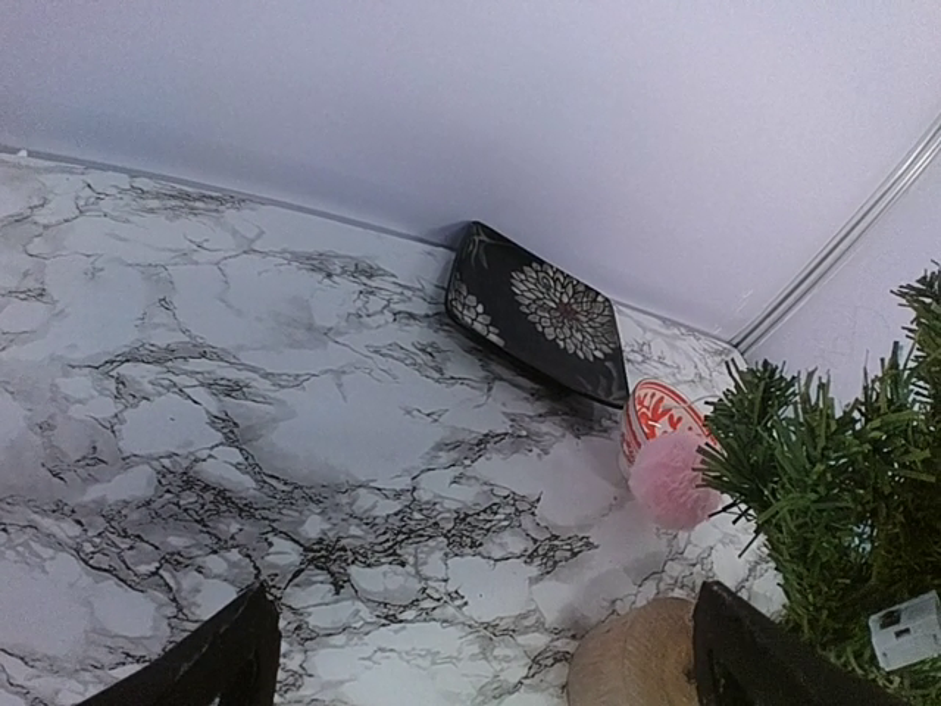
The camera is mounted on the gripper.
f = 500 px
Answer right or left: which side of the red-and-white bowl at pixel (657, 411) is the gripper on in the image?
Left

quick one: does the red-and-white bowl at pixel (657, 411) move right or left to get to the dark floral plate at pixel (510, 300)?
Left

Based on the image, should the gripper go right or left to steer clear of the pink pompom?
Left

Up or down in the image: which way must the red-and-white bowl at pixel (657, 411) move to reach the dark floral plate at pixel (510, 300)?
Up

